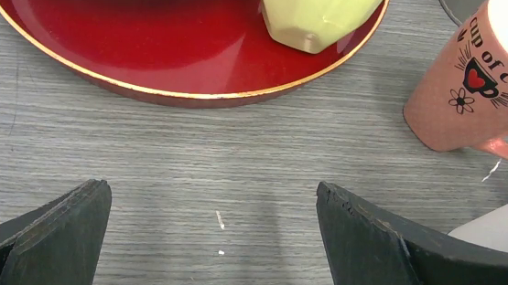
Question: Looking at the gripper, is the red plate at (193,47) off to its left or its right?
Answer: left

Question: what's the side-to-side gap from the fingers to the cup at (459,108)
(in mm)
Answer: 136 mm right

Question: Distance the end effector must still advance to draw even with the red plate at (193,47)? (in mm)
Answer: 129 mm

